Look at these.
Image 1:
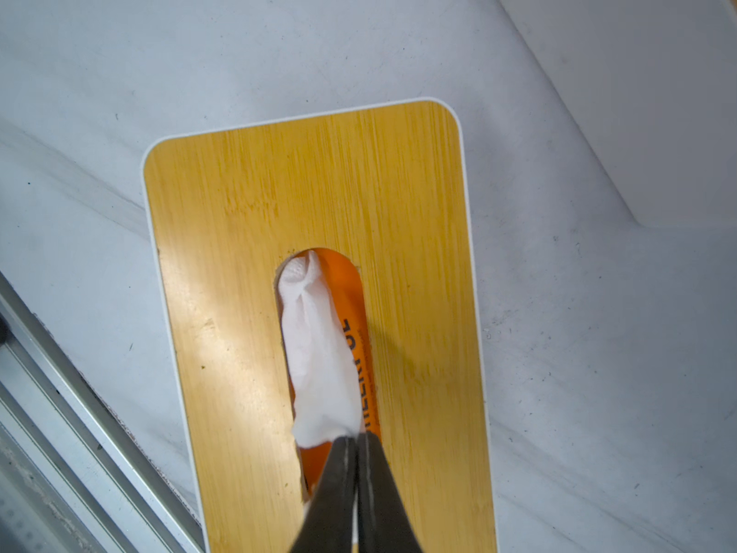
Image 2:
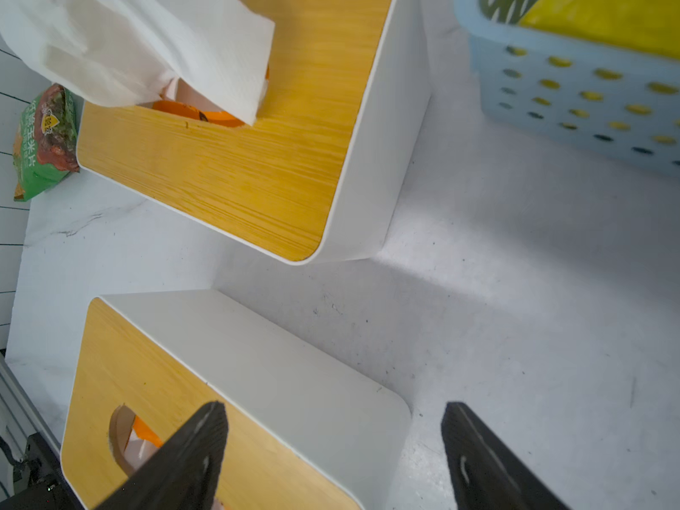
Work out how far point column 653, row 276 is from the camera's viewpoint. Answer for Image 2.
About 14.2 cm.
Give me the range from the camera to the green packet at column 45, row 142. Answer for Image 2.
About 35.7 cm.
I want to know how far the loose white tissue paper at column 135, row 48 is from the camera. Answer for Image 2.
About 13.1 cm.
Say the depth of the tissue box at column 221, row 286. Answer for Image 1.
About 12.2 cm.
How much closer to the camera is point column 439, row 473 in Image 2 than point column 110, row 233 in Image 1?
3.1 cm.
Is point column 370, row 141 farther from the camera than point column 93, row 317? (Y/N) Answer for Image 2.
N.
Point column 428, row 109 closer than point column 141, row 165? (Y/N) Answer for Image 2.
N.
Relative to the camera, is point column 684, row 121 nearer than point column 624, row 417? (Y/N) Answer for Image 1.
Y.
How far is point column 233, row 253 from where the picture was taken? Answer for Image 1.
About 12.2 cm.
